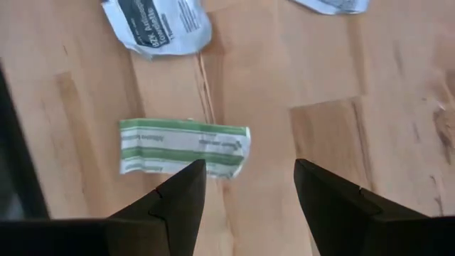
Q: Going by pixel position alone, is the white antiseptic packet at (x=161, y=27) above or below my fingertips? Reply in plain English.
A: In the camera image, the white antiseptic packet at (x=161, y=27) is above the fingertips.
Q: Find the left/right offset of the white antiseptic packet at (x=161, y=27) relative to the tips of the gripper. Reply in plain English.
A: Estimate: 5.2 cm to the left.
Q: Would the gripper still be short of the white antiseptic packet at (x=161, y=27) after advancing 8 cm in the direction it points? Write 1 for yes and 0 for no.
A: 0
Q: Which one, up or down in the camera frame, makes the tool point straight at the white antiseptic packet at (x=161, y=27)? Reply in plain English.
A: The gripper should go up.
